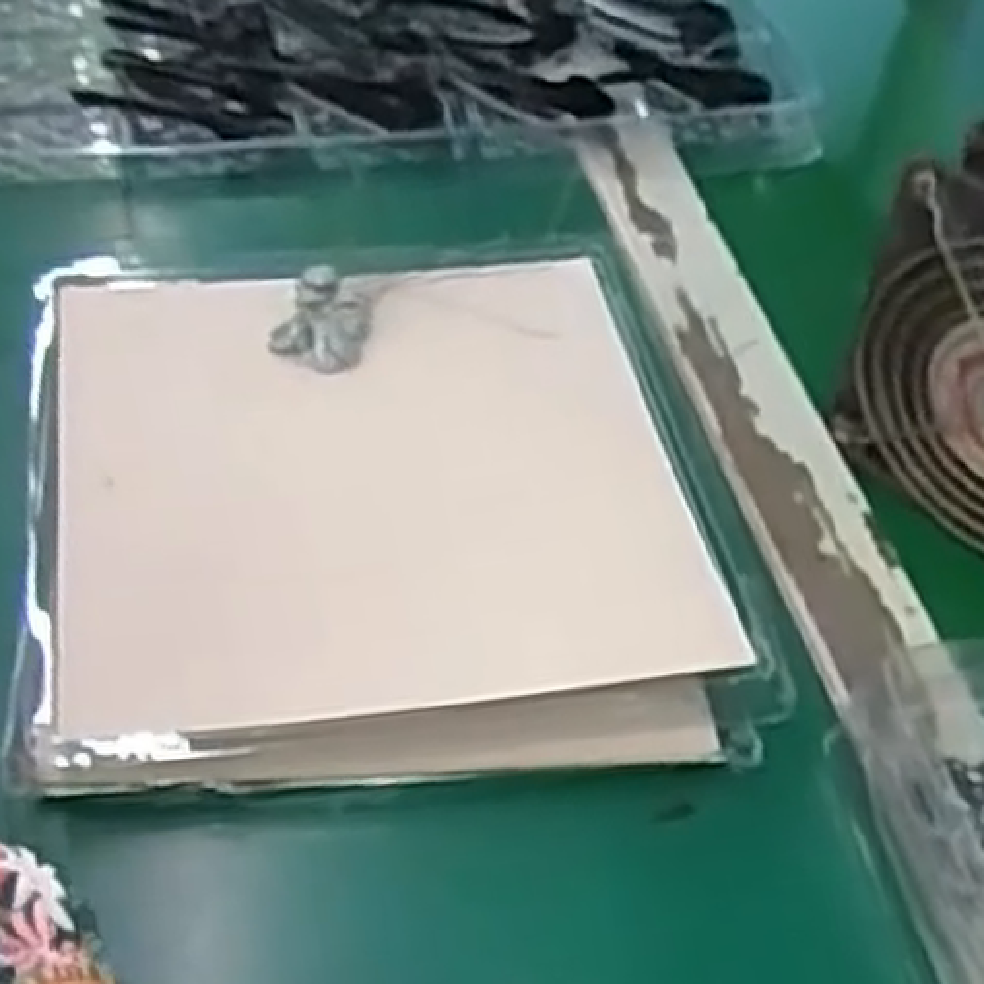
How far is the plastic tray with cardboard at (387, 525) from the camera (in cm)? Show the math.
Edges: (18, 643), (757, 643)
Physical size ≈ 22.9 cm
Apparent size = 757 − 18 = 739 px
Focal length ≈ 1490 px
Depth = focal length × physical size / apparent size = 1490 × 22.9 / 739 = 46.2 cm
